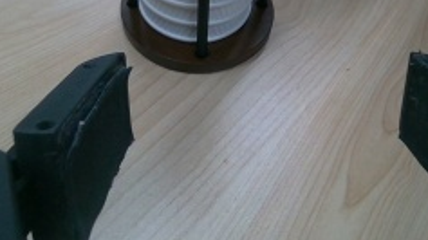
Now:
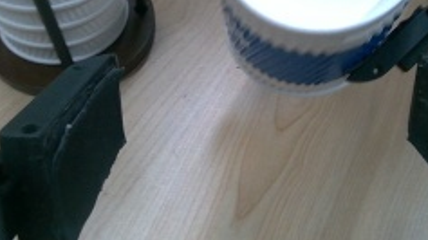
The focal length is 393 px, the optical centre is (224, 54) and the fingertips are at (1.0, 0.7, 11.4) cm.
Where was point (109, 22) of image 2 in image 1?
[239, 10]
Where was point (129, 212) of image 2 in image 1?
[237, 192]
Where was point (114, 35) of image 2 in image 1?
[240, 22]
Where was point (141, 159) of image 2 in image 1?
[250, 145]
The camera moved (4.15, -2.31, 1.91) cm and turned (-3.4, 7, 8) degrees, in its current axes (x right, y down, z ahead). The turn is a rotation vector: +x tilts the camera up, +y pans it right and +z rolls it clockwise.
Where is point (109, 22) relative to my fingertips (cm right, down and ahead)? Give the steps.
In image 1: (239, 10)
Lens distortion: small
Corrected for the turn = (239, 10) rotated by (3.4, -7, -8) degrees = (183, -12)
Shift in x = 183 - 109 = 74 px
Pixels from centre = 183 - 224 = -41 px
Depth = (focal length * move right - pixels from centre * move ahead) / shift = (393 * 4.15 - (-41) * 1.91) / 74 = (1630.95 - (-78.31)) / 74 = 1709.26 / 74 = 23.1 cm
Right of the camera = (x - centre x) * depth / focal length = (109 - 224) * 23.1 / 393 = -6.8 cm
Down from the camera = (y - centre y) * depth / focal length = (22 - 54) * 23.1 / 393 = -1.9 cm
Offset = (right, down, depth) - fingertips = (-6.8, -1.9, 23.1) - (1.0, 0.7, 11.4) = (-7.8, -2.6, 11.7) cm
Between the fingers? no
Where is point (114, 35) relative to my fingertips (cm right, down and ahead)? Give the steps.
In image 1: (240, 22)
Lens distortion: small
Corrected for the turn = (240, 22) rotated by (3.4, -7, -8) degrees = (186, 0)
Shift in x = 186 - 114 = 72 px
Pixels from centre = 186 - 224 = -38 px
Depth = (focal length * move right - pixels from centre * move ahead) / shift = (393 * 4.15 - (-38) * 1.91) / 72 = (1630.95 - (-72.58)) / 72 = 1703.53 / 72 = 23.7 cm
Right of the camera = (x - centre x) * depth / focal length = (114 - 224) * 23.7 / 393 = -6.6 cm
Down from the camera = (y - centre y) * depth / focal length = (35 - 54) * 23.7 / 393 = -1.1 cm
Offset = (right, down, depth) - fingertips = (-6.6, -1.1, 23.7) - (1.0, 0.7, 11.4) = (-7.6, -1.8, 12.3) cm
Between the fingers? no
